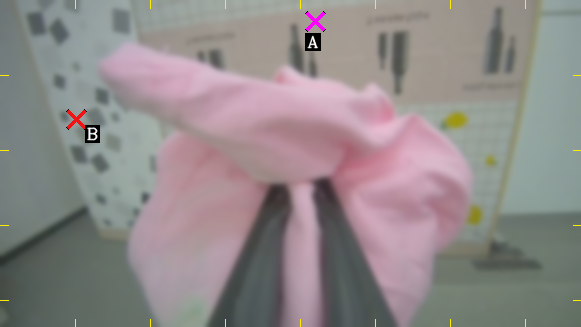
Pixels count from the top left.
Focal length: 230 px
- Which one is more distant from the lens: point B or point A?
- Point B.
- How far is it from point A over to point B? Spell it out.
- Ninety-seven centimetres.
